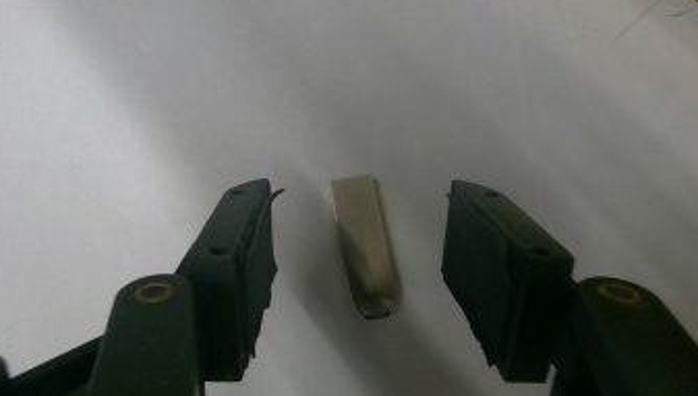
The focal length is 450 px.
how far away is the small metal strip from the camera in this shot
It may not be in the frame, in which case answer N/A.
Approximately 12.3 centimetres.
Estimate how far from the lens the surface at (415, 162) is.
13.1 centimetres, roughly.
